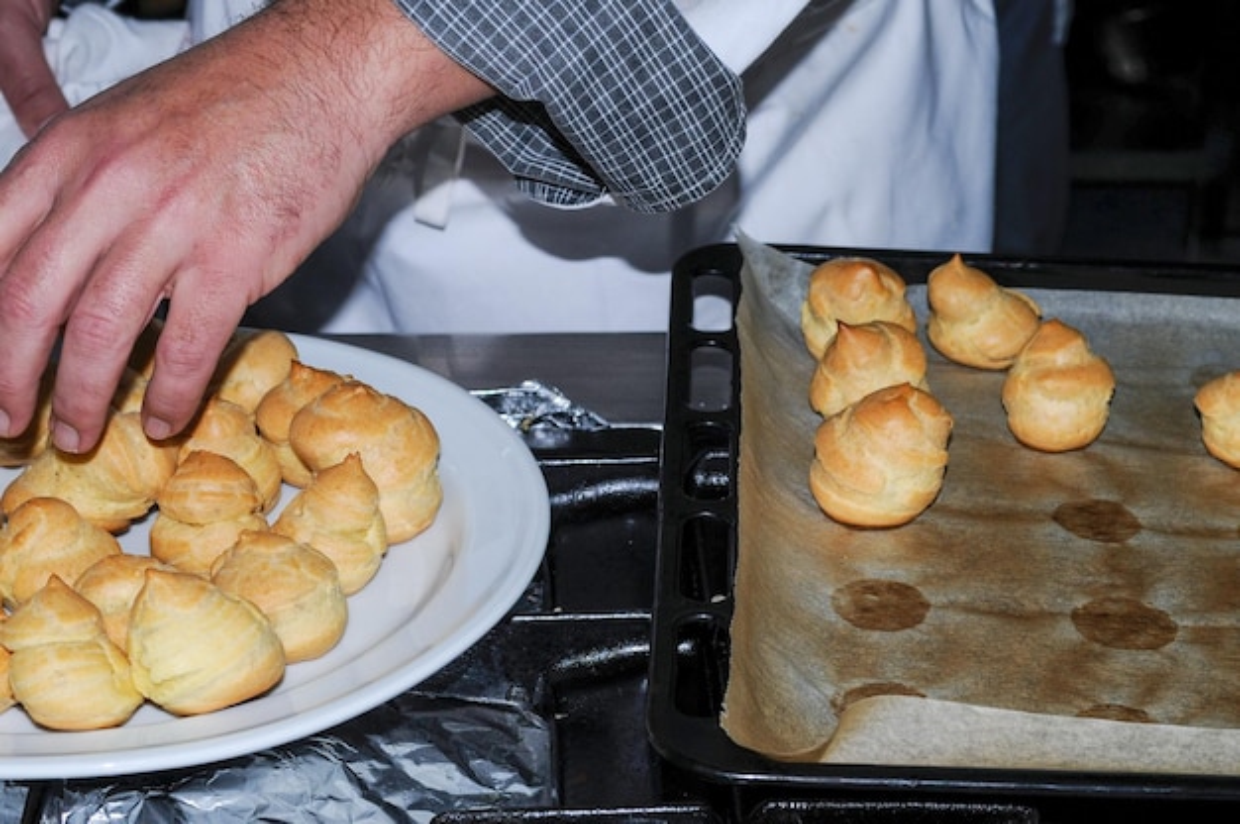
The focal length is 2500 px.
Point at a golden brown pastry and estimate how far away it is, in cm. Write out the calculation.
Position in the image: (377, 448)
Edges: (315, 399), (438, 508)
Size in pixels = sqrt((438 - 315)^2 + (508 - 399)^2) = 164 px
Physical size: about 5.2 cm
Depth = focal length * physical size / size in pixels = 2500 * 5.2 / 164 = 79.3 cm
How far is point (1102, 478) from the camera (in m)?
0.840
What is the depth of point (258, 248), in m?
0.743
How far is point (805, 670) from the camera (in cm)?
75.2
